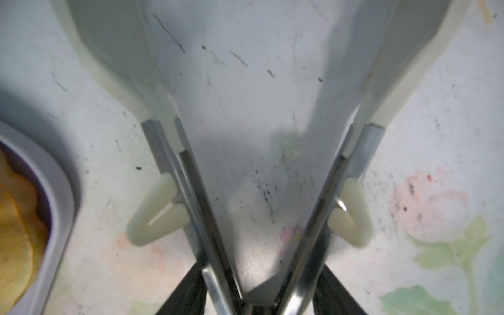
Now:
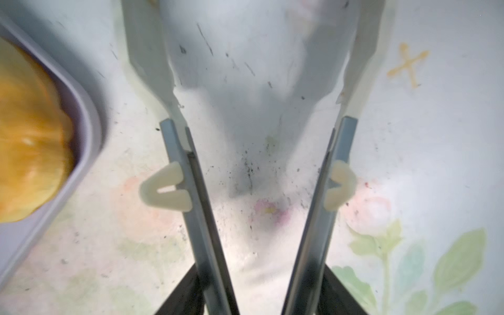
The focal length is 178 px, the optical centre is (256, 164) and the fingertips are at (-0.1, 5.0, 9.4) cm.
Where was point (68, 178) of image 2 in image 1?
[45, 251]
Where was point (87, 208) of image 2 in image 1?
[83, 276]
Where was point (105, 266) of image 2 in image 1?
out of view
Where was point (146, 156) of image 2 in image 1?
[134, 203]
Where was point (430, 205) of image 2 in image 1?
out of view
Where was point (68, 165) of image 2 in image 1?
[37, 241]
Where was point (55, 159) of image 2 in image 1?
[15, 242]
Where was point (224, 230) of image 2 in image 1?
[248, 271]
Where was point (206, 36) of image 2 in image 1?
[171, 29]
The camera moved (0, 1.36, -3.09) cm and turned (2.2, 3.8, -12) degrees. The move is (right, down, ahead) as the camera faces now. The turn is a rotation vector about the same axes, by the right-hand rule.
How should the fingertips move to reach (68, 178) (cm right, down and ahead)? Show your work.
In image 1: (45, 251)
Lens distortion: small
Corrected for the turn = (45, 251) rotated by (-2.2, -3.8, 12) degrees = (-6, 216)
Parallax in x = -6 - 68 = -74 px
Pixels from centre = -6 - 256 = -262 px
Depth = (focal length * move right - pixels from centre * move ahead) / parallax = (178 * 0 - (-262) * (-3.09)) / (-74) = (0 - 809.58) / (-74) = -809.58 / (-74) = 10.9 cm
Right of the camera ~ -11.5 cm
Down from the camera ~ 0.7 cm
From the fingertips = (right, down, depth) - fingertips = (-11.5, 0.7, 10.9) - (-0.1, 5.0, 9.4) = (-11.4, -4.3, 1.5) cm
Between the fingers? no
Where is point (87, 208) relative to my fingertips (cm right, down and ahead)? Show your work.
In image 1: (83, 276)
Lens distortion: small
Corrected for the turn = (83, 276) rotated by (-2.2, -3.8, 12) degrees = (31, 251)
Parallax in x = 31 - 87 = -56 px
Pixels from centre = 31 - 256 = -225 px
Depth = (focal length * move right - pixels from centre * move ahead) / parallax = (178 * 0 - (-225) * (-3.09)) / (-56) = (0 - 695.25) / (-56) = -695.25 / (-56) = 12.4 cm
Right of the camera ~ -11.8 cm
Down from the camera ~ 2.8 cm
From the fingertips = (right, down, depth) - fingertips = (-11.8, 2.8, 12.4) - (-0.1, 5.0, 9.4) = (-11.7, -2.2, 3.0) cm
Between the fingers? no
